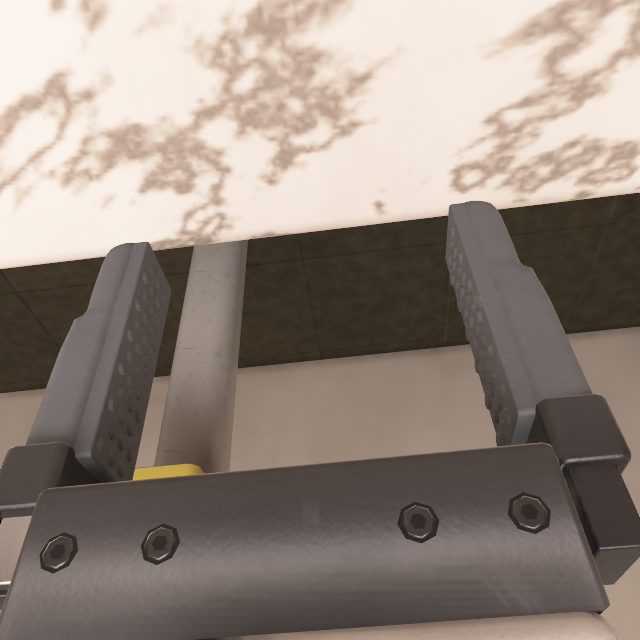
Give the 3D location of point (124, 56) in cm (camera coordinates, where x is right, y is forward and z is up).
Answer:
(-10.3, 28.5, 13.9)

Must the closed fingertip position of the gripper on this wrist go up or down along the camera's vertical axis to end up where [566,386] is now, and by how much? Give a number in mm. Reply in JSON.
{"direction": "down", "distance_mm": 27}

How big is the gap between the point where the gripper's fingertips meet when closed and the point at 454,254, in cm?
3.6

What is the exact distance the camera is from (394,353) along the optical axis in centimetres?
197.8

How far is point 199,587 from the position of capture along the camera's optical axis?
62mm

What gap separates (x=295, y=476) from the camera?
70 mm

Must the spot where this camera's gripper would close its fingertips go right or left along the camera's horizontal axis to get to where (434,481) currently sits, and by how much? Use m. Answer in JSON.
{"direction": "right", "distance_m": 0.019}

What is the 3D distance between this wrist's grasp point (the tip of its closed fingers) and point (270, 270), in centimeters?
154.2

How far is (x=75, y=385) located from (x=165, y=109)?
0.827 ft

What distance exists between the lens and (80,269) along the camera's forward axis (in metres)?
1.626

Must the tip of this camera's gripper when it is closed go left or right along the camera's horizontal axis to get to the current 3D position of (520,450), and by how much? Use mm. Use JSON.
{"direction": "right", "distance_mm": 30}

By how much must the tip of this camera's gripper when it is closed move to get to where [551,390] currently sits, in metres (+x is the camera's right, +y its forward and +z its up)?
(0.041, -0.044, -0.028)

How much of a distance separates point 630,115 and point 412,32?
145mm

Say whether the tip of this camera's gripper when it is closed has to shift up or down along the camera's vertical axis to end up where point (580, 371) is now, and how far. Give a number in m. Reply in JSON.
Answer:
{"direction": "down", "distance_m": 0.025}

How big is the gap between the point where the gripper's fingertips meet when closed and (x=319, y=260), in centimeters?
151.5

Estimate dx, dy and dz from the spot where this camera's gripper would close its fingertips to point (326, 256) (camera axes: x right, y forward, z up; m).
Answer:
(0.024, 1.495, 0.174)

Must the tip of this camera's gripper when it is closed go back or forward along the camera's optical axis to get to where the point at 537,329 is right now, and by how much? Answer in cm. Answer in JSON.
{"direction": "back", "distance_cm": 3.6}

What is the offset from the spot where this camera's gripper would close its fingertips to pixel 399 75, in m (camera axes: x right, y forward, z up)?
(0.048, 0.169, 0.118)

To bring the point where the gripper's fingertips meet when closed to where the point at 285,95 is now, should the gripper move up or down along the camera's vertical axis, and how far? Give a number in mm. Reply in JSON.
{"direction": "up", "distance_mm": 110}

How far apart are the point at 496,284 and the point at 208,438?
2.133 ft
